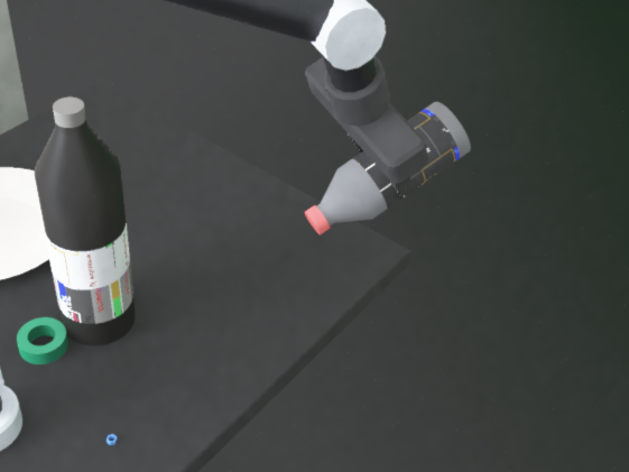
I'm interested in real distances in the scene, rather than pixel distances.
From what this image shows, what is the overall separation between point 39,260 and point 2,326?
102 millimetres

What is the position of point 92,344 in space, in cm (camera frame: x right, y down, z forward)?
(-26.3, 12.9, 100.3)

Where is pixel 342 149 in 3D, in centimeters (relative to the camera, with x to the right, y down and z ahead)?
(8.6, -26.7, 265.0)

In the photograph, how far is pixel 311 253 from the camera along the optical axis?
45.19 inches

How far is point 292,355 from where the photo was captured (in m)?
1.017

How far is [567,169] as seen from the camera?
8.713 feet

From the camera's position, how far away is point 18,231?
113.2 centimetres

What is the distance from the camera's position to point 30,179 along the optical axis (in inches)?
47.01

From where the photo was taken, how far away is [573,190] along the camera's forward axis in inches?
101.72

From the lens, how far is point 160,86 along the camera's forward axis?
2.836 meters

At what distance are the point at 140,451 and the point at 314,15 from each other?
497mm

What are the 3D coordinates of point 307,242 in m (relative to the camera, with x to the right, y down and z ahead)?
(-0.009, 0.009, 1.163)

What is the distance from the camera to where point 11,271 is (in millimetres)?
1059

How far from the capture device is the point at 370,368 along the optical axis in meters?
2.027
